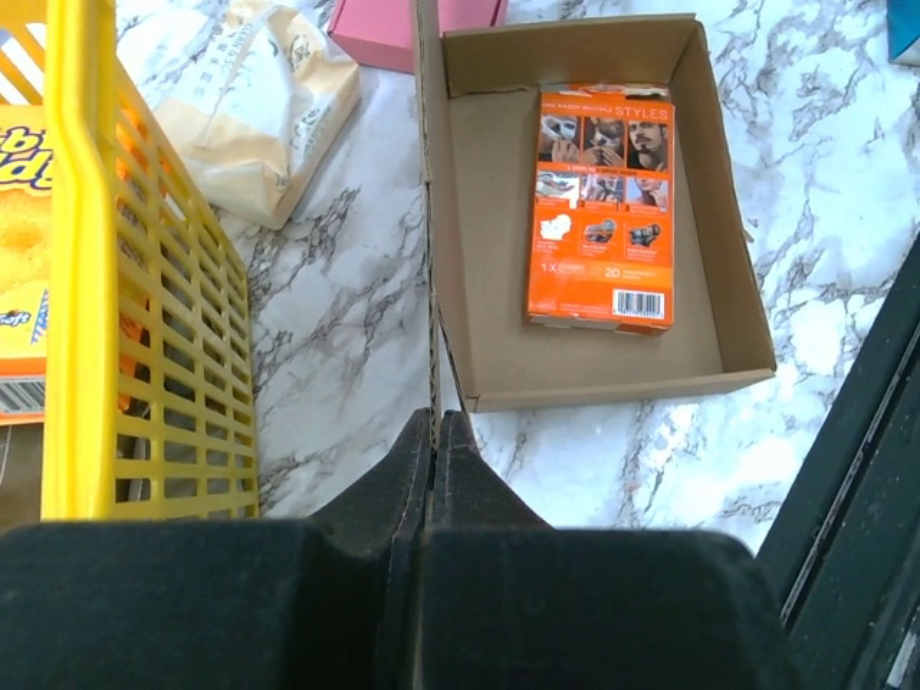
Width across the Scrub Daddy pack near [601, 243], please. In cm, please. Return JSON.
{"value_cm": 9.7}

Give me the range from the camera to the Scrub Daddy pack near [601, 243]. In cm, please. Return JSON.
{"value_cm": 39.1}

